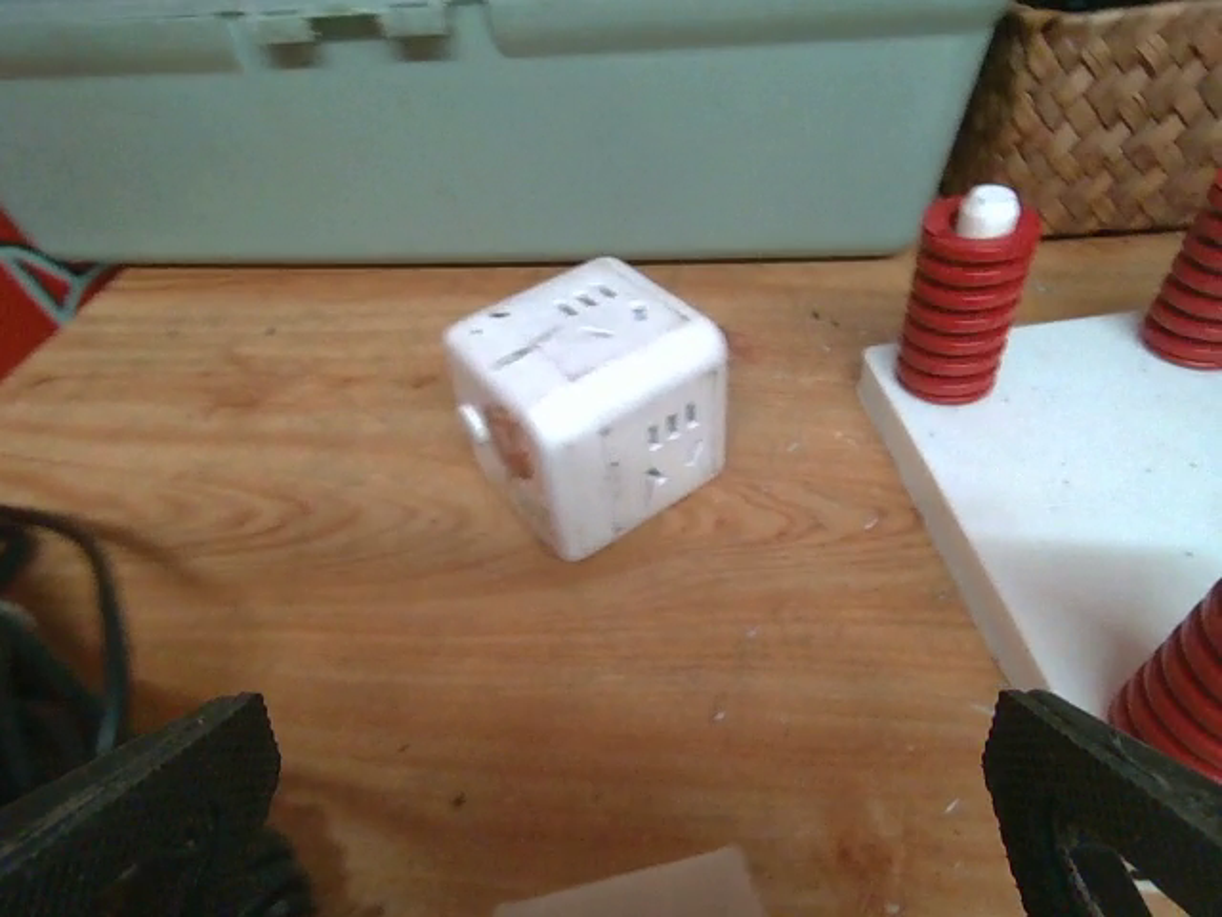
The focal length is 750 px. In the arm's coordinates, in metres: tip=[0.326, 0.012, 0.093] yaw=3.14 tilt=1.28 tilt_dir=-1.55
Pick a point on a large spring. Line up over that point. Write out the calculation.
Large spring: at (1179, 698)
Going straight down, the gripper lands at: (654, 884)
Gap right in the image ≈ 0.094 m
Gap up in the image ≈ 0.020 m
Image right, in the arm's axes = (cos(yaw), sin(yaw)) = (cos(3.14), sin(3.14)) = (-1.000, 0.002)
Image up, in the arm's axes = (-sin(yaw), cos(yaw)) = (-0.002, -1.000)
Move = gap right × image right + gap up × image up = 0.094 × (-1.000, 0.002) + 0.020 × (-0.002, -1.000) = (-0.094, -0.020) m
Target = tip + move = (0.326, 0.012) + (-0.094, -0.020) = (0.232, -0.008) m
Length of the move = √((-0.094)² + (-0.020)²) = 0.096 m
Lined up before moving (within 0.02 m)? 0.096 ≥ 0.02, so no
